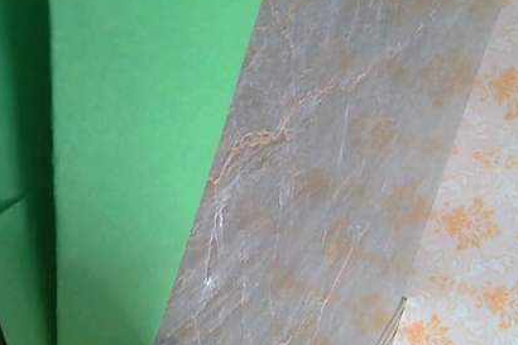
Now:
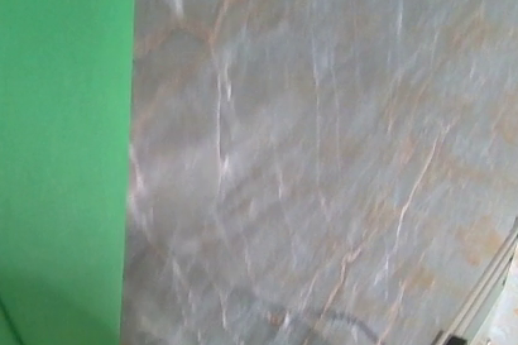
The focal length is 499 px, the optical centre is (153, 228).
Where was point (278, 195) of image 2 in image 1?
[241, 299]
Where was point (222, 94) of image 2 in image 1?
[217, 224]
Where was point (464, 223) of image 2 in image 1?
[365, 306]
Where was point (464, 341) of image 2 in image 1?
out of view
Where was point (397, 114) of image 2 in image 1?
[330, 225]
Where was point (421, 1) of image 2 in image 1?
[356, 137]
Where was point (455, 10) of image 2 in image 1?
[377, 141]
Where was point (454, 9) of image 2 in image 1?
[377, 140]
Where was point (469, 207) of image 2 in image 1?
[370, 294]
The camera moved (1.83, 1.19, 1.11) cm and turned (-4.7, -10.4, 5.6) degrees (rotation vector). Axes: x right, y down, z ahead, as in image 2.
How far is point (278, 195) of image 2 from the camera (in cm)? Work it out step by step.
Match in image 1: (241, 299)
Lens distortion: small
Corrected for the turn = (241, 299) rotated by (4.7, 10.4, -5.6) degrees = (342, 246)
Disparity in x = 342 - 278 = 64 px
Pixels from centre = 342 - 153 = 189 px
Depth = (focal length * move right - pixels from centre * move ahead) / disparity = (499 * 1.83 - 189 * 1.11) / 64 = (913.17 - 209.79) / 64 = 703.38 / 64 = 11.0 cm
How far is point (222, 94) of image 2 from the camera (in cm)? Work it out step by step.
Match in image 1: (217, 224)
Lens distortion: small
Corrected for the turn = (217, 224) rotated by (4.7, 10.4, -5.6) degrees = (310, 171)
Disparity in x = 310 - 222 = 88 px
Pixels from centre = 310 - 153 = 157 px
Depth = (focal length * move right - pixels from centre * move ahead) / disparity = (499 * 1.83 - 157 * 1.11) / 88 = (913.17 - 174.27) / 88 = 738.9 / 88 = 8.4 cm
